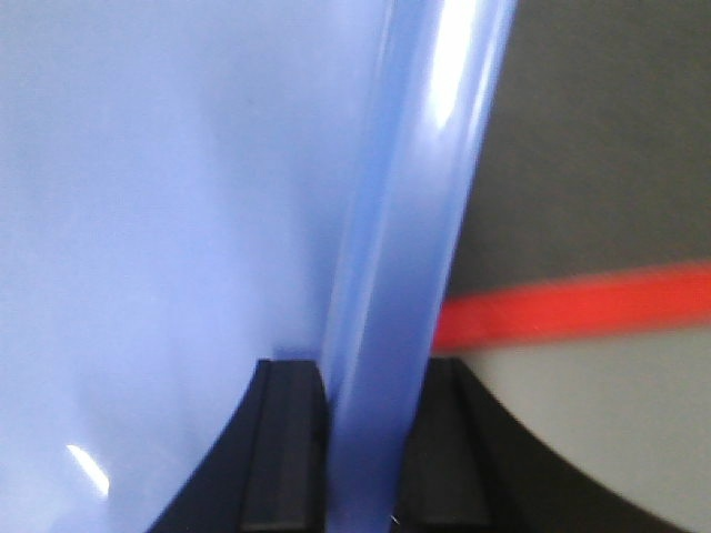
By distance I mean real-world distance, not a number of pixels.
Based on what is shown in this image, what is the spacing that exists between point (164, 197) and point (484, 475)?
0.331ft

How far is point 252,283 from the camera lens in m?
0.145

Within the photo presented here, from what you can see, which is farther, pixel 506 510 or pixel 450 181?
pixel 450 181

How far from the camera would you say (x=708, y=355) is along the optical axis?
0.626ft

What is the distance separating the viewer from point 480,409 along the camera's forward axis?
0.295ft

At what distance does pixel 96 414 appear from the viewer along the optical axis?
0.148 meters

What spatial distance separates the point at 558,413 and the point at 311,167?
0.104 meters

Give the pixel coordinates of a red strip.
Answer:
(578, 307)

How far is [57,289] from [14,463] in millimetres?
51

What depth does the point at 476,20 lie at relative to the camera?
0.084 metres

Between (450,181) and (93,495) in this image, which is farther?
(93,495)

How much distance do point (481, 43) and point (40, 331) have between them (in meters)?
0.127

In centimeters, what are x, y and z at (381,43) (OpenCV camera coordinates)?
(0.6, -5.0, 13.4)

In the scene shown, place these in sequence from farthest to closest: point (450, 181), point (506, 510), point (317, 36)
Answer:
point (317, 36), point (450, 181), point (506, 510)

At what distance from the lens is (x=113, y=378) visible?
0.481 feet

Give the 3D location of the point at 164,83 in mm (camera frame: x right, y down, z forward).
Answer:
(-46, -40, 135)

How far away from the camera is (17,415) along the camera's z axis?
147mm

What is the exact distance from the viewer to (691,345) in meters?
0.165
